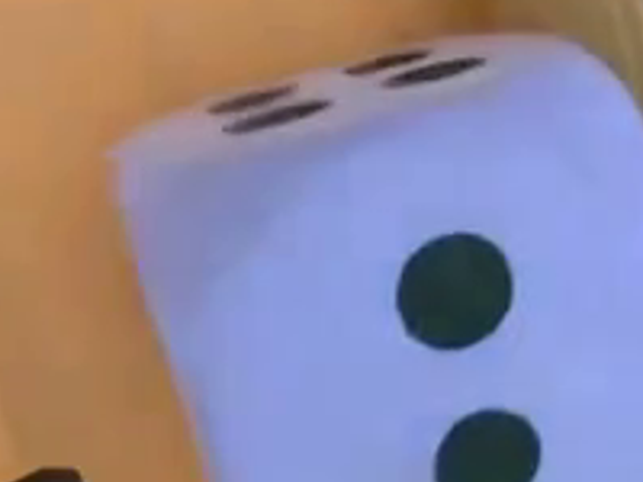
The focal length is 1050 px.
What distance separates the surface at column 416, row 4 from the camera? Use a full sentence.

Looking through the camera, the surface at column 416, row 4 is about 21.0 centimeters away.

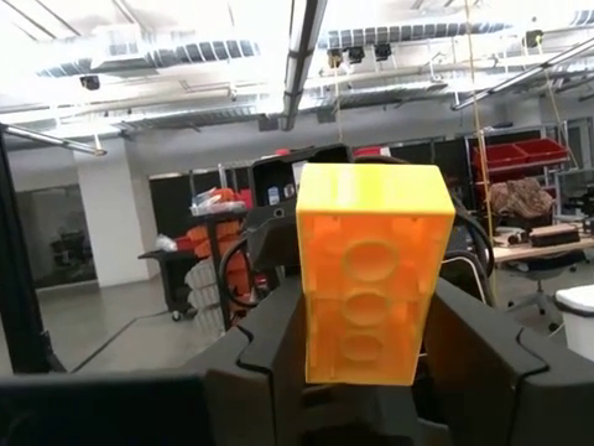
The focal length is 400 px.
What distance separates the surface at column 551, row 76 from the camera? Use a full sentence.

Looking through the camera, the surface at column 551, row 76 is about 486.9 centimeters away.

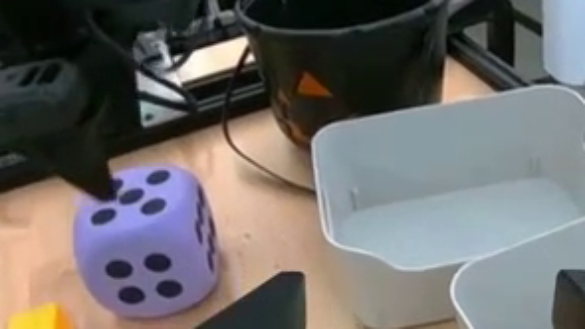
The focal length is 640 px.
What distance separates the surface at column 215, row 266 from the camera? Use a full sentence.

Looking through the camera, the surface at column 215, row 266 is about 46.6 centimeters away.

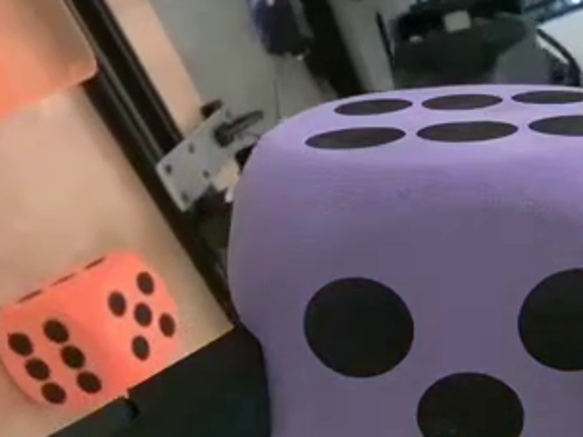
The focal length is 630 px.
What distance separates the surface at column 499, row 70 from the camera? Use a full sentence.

Looking through the camera, the surface at column 499, row 70 is about 22.9 centimeters away.

